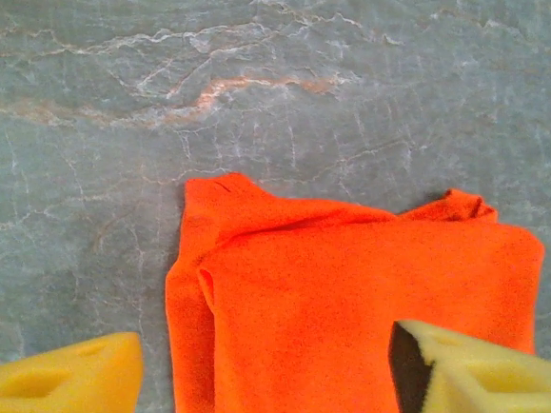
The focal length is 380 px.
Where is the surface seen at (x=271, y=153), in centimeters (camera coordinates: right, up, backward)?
(-0.2, 2.8, -19.6)

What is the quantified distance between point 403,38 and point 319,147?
9.7cm

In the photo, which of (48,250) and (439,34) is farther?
(439,34)

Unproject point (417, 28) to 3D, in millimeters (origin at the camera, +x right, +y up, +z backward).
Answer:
(91, 115, -242)

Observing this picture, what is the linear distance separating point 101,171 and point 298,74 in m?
0.115

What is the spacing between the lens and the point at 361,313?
18.3cm

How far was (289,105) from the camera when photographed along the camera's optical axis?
0.202 meters

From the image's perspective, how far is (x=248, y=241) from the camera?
16.6cm

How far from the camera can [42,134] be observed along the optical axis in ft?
0.504

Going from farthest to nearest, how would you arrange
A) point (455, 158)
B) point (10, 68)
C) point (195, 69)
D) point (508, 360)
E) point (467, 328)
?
point (455, 158) > point (467, 328) > point (195, 69) > point (10, 68) > point (508, 360)

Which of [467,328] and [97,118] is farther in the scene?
[467,328]

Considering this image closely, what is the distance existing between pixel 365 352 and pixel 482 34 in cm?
23.3

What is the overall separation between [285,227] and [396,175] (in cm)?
8.9

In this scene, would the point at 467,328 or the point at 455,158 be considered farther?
the point at 455,158

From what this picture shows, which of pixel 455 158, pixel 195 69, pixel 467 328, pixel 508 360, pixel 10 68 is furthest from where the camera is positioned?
pixel 455 158

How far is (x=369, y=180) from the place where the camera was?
220mm

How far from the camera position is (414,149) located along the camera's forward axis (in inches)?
9.26

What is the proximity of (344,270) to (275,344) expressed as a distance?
0.155ft

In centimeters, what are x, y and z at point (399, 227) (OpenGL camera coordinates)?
(6.4, -1.1, -19.8)

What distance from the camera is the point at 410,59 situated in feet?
0.783

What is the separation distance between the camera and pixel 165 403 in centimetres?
16.8

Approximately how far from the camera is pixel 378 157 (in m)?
0.224
